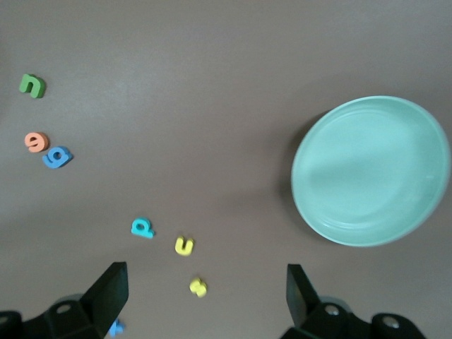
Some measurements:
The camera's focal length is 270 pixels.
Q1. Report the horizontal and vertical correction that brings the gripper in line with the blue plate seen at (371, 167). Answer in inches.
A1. right: 8.0, up: 1.6

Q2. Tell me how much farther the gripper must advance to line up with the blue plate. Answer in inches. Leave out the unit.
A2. 8.0

